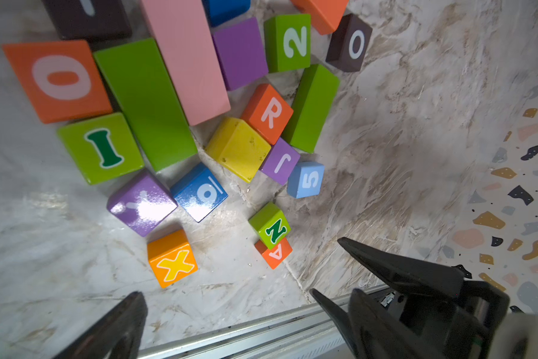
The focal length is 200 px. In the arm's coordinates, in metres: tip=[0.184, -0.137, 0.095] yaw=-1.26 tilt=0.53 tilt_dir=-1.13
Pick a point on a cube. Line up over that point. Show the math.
Cube: at (98, 141)
Spot straight below the gripper: (195, 216)
Error right in the picture ~ -0.048 m
Error up in the picture ~ 0.065 m
Picture right, in the arm's axes = (cos(yaw), sin(yaw)) = (cos(-1.26), sin(-1.26)) = (0.306, -0.952)
Picture up, in the arm's axes = (-sin(yaw), cos(yaw)) = (0.952, 0.306)
Move = error right * picture right + error up * picture up = -0.048 * (0.306, -0.952) + 0.065 * (0.952, 0.306) = (0.047, 0.066) m
Target = tip + move = (0.184, -0.137) + (0.047, 0.066) = (0.231, -0.071) m
Length of the move = sqrt(0.047**2 + 0.066**2) = 0.081 m
Lined up before the move (within 0.02 m)? 0.081 >= 0.02, so no
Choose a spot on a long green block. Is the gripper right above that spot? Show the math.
Long green block: at (317, 89)
Spot straight below the gripper: (195, 216)
Error right in the picture ~ 0.101 m
Error up in the picture ~ 0.087 m
Picture right, in the arm's axes = (cos(yaw), sin(yaw)) = (cos(-1.26), sin(-1.26)) = (0.306, -0.952)
Picture up, in the arm's axes = (-sin(yaw), cos(yaw)) = (0.952, 0.306)
Move = error right * picture right + error up * picture up = 0.101 * (0.306, -0.952) + 0.087 * (0.952, 0.306) = (0.114, -0.070) m
Target = tip + move = (0.184, -0.137) + (0.114, -0.070) = (0.298, -0.207) m
Length of the move = sqrt(0.114**2 + (-0.070)**2) = 0.134 m
Lined up (within 0.02 m)? 0.134 >= 0.02, so no
